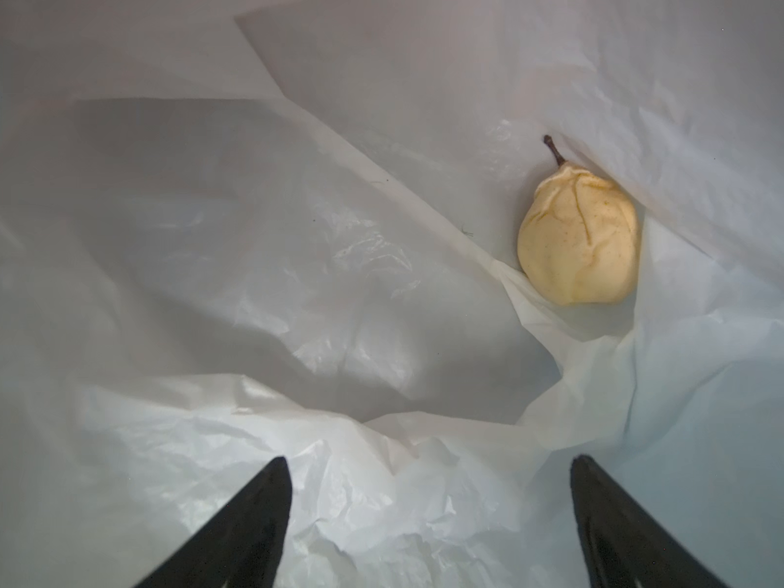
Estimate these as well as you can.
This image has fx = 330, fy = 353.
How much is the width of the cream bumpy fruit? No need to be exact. 68 millimetres
